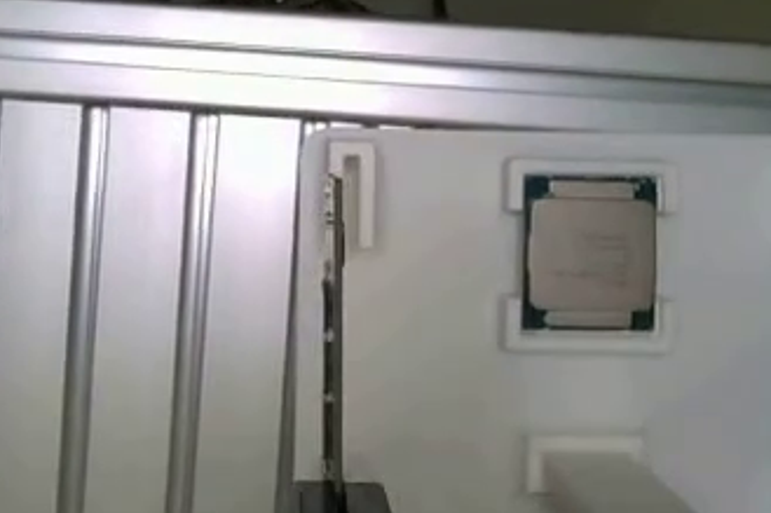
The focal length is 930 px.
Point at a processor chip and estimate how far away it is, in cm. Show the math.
Pixel: (591, 226)
Edges: (588, 328), (591, 178)
Apparent span = √((591 - 588)² + (328 - 178)²) = 150 px
True span ≈ 5.1 cm
Distance from the camera = focal length × true span / apparent span = 930 × 5.1 / 150 = 31.6 cm
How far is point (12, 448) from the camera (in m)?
0.332
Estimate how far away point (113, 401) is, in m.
0.332
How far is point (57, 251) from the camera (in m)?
0.333
